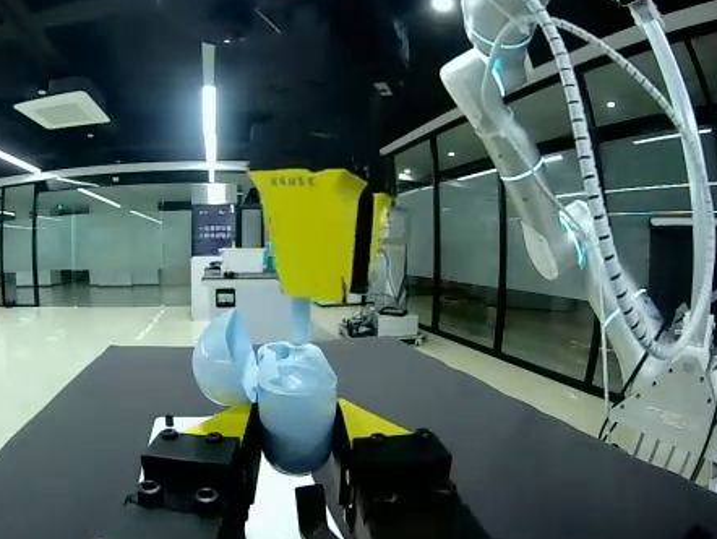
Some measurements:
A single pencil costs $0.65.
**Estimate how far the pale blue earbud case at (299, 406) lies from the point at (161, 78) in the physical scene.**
That's roughly 3.89 metres.

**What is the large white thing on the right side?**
It is a white robot arm.

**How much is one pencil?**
$0.65

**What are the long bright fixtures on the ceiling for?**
Lighting the room

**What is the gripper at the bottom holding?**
It is holding a small, rounded, pale blue container with its lid open.

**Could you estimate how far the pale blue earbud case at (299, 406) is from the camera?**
Maybe 0.10 metres.

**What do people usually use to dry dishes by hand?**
A tea towel

